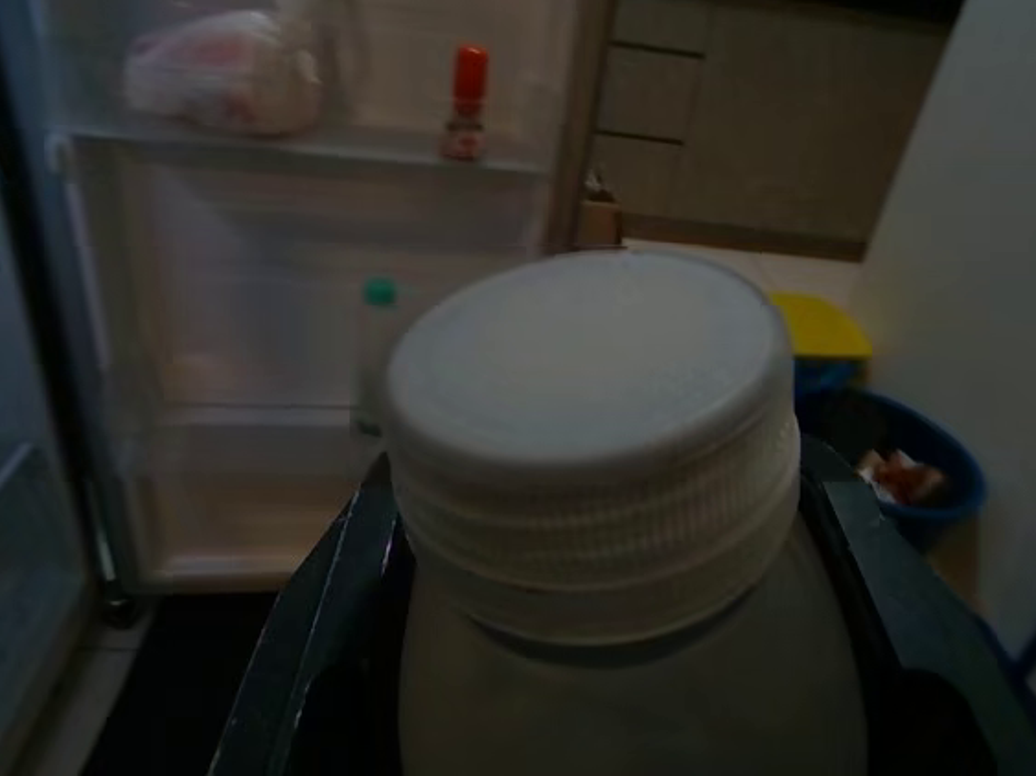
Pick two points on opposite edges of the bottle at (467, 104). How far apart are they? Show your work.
Real span ≈ 7.6 cm
Endpoints: (462, 158), (473, 46)
Span in pixels = √((473 - 462)² + (158 - 46)²) = 113 px
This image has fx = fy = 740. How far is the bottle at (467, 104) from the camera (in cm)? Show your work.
Distance = focal length · real span / span in pixels = 740 · 7.6 / 113 = 49.8 cm
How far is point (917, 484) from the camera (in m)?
0.847
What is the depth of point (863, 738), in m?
0.069
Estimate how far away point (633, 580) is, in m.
0.060
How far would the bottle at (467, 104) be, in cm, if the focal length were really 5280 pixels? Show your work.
Distance = focal length · real span / span in pixels = 5280 · 7.6 / 113 = 355.1 cm
